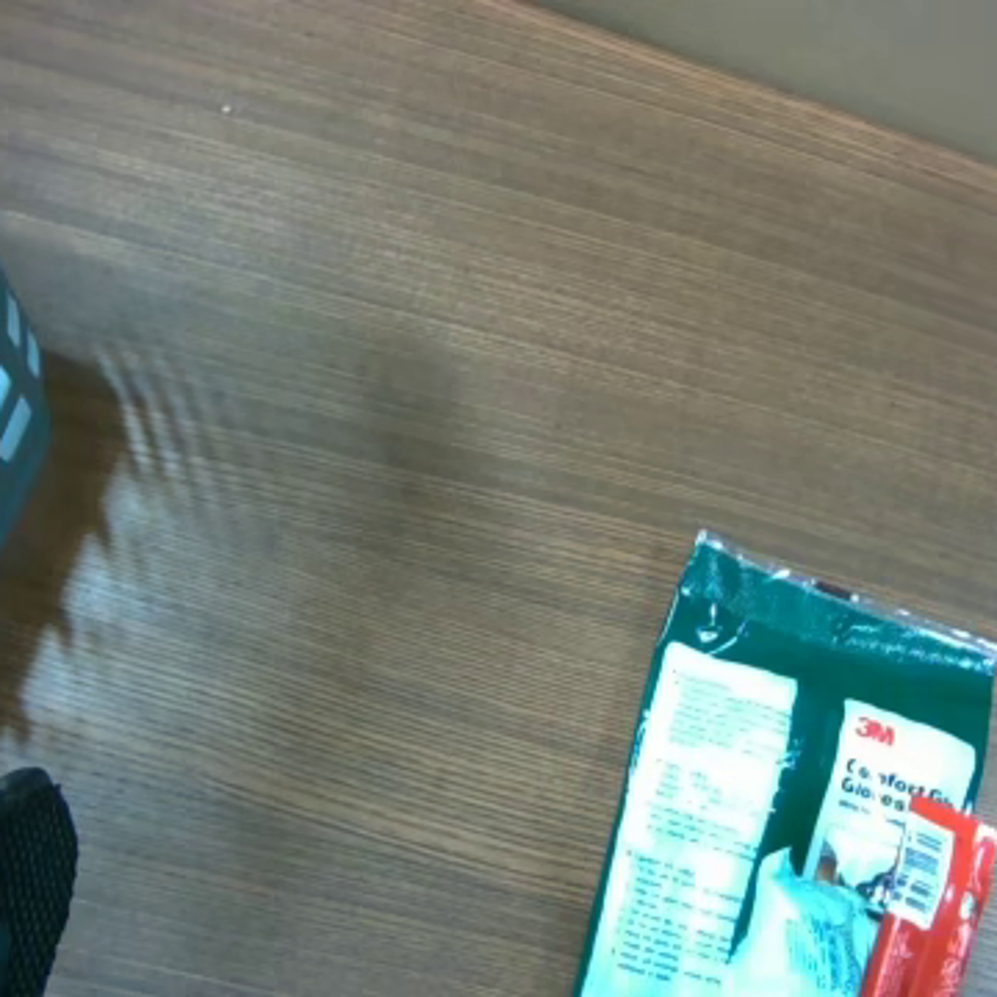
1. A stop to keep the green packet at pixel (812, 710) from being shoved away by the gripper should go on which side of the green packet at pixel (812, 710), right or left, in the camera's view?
Right.
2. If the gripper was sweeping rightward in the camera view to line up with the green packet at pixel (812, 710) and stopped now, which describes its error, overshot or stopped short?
Stopped short.
